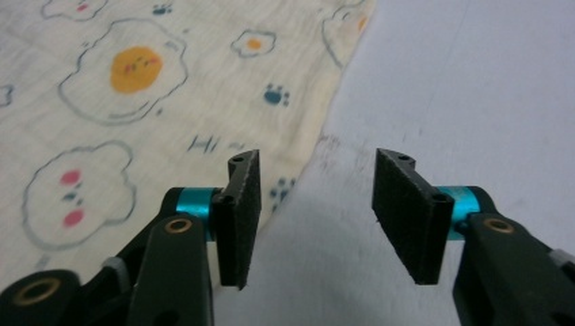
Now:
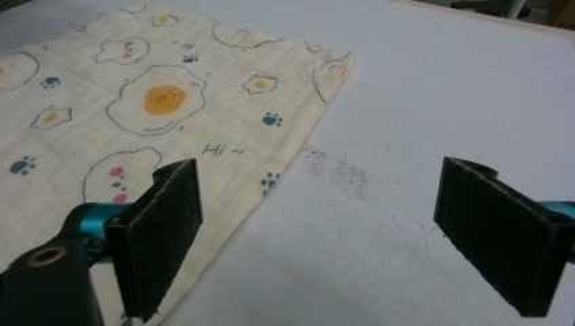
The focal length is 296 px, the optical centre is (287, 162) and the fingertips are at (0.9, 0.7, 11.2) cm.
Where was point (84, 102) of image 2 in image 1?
[29, 77]
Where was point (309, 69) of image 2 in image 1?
[317, 20]
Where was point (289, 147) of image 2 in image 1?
[305, 137]
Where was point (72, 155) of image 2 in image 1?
[10, 155]
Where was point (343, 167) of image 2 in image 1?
[364, 160]
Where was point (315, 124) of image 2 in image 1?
[331, 99]
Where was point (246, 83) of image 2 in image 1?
[235, 42]
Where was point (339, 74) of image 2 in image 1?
[357, 25]
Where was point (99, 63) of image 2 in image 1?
[48, 19]
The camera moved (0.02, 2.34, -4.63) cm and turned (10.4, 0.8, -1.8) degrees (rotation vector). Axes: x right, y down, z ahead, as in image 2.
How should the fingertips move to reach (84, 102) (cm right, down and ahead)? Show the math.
In image 1: (29, 77)
Lens distortion: small
With the camera's turn undone = (29, 77) rotated by (-10.4, -0.8, 1.8) degrees = (33, 124)
Shift in x = 33 - 84 = -51 px
Pixels from centre = 33 - 287 = -254 px
Depth = (focal length * move right - pixels from centre * move ahead) / shift = (296 * 0.02 - (-254) * (-4.63)) / (-51) = (5.92 - 1176.02) / (-51) = -1170.1 / (-51) = 22.9 cm
Right of the camera = (x - centre x) * depth / focal length = (84 - 287) * 22.9 / 296 = -15.7 cm
Down from the camera = (y - centre y) * depth / focal length = (102 - 162) * 22.9 / 296 = -4.6 cm
Offset = (right, down, depth) - fingertips = (-15.7, -4.6, 22.9) - (0.9, 0.7, 11.2) = (-16.6, -5.3, 11.7) cm
Would the fingertips close on that exact spot? no
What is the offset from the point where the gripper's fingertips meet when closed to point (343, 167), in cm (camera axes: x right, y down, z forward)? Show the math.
In image 1: (364, 160)
Lens distortion: small
With the camera's turn undone = (364, 160) rotated by (-10.4, -0.8, 1.8) degrees = (360, 217)
Shift in y = 217 - 167 = 50 px
Pixels from centre = 217 - 162 = 55 px
Depth = (focal length * move down - pixels from centre * move ahead) / shift = (296 * 2.34 - 55 * (-4.63)) / 50 = (692.64 - (-254.65)) / 50 = 947.29 / 50 = 18.9 cm
Right of the camera = (x - centre x) * depth / focal length = (343 - 287) * 18.9 / 296 = 3.6 cm
Down from the camera = (y - centre y) * depth / focal length = (167 - 162) * 18.9 / 296 = 0.3 cm
Offset = (right, down, depth) - fingertips = (3.6, 0.3, 18.9) - (0.9, 0.7, 11.2) = (2.7, -0.4, 7.7) cm
Would the fingertips close on that exact spot? no
